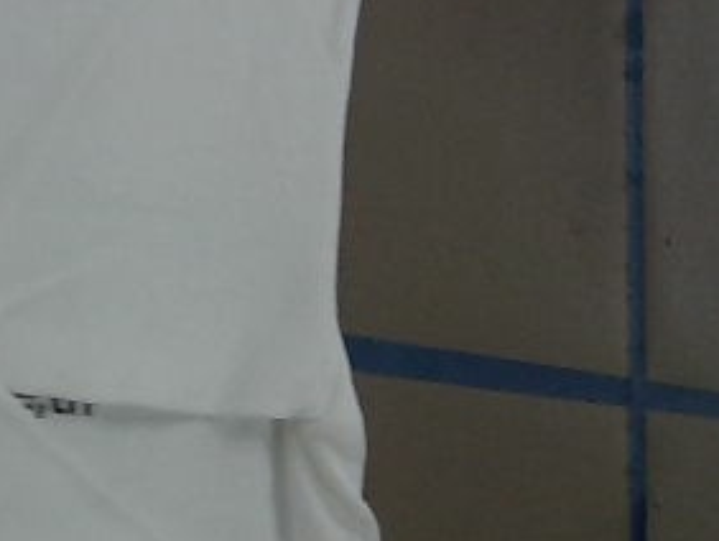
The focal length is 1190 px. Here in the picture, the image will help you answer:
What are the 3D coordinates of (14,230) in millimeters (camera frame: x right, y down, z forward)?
(-74, -9, 249)

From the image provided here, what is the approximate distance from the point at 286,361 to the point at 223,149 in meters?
0.056

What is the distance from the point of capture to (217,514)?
0.284m

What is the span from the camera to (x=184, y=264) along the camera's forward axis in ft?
0.925

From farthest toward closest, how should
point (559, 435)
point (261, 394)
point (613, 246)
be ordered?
point (613, 246) → point (559, 435) → point (261, 394)

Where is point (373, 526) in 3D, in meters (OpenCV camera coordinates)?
(0.004, 0.068, 0.314)

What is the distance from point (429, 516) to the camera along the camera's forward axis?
13.45 inches

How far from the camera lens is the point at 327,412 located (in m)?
0.311

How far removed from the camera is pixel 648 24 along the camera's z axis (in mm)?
455

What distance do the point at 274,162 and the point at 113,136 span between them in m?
0.050

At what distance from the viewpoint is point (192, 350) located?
0.281 metres

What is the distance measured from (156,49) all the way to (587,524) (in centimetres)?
21.5

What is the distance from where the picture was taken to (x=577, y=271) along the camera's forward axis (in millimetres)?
406

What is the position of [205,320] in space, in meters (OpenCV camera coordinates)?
(-0.037, 0.012, 0.284)

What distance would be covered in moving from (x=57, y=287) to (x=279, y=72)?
91mm

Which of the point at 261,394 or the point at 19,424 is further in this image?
the point at 261,394

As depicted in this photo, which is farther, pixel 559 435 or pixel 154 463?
pixel 559 435

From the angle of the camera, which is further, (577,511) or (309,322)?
(577,511)

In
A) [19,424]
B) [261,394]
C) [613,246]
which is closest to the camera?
[19,424]

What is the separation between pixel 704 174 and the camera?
0.474 m

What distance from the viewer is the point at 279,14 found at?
314mm

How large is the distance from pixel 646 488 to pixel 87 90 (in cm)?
25.2

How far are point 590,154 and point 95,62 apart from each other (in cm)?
20.3
